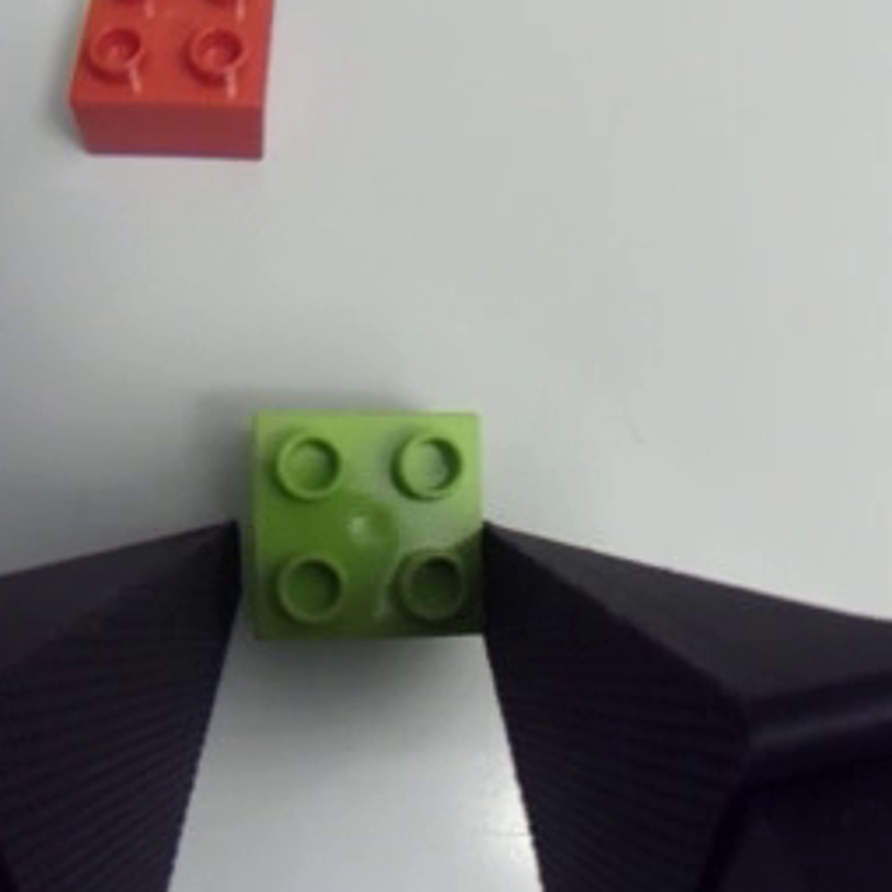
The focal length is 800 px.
- If the wrist turned the camera away from the single red brick at <176, 43>, would it be turning right or left?
= right
- Suppose the picture is spun 180°: on which side of the single red brick at <176, 43> does the green brick at <369, 522> land, left or right?
= left
- After applying np.flipud to the image, which would appear higher, the single red brick at <176, 43> or the green brick at <369, 522>?
= the green brick
